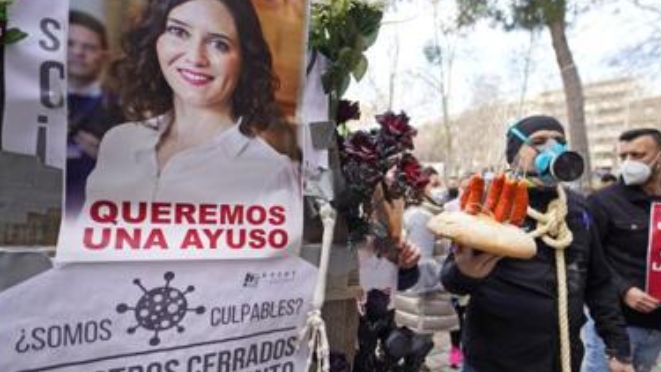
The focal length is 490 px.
estimated depth of the protester wearing mask at pixel (637, 309): 2.17m
the man's face mask at pixel (554, 161) depth value: 1.48m
lens-to-rope at pixel (557, 242) distance: 1.54m
Euclidean the rope at pixel (557, 242)–the man's face mask at pixel (554, 161): 0.26m
pixel (392, 223) distance from lens: 1.45m
depth of pixel (124, 46): 1.02m
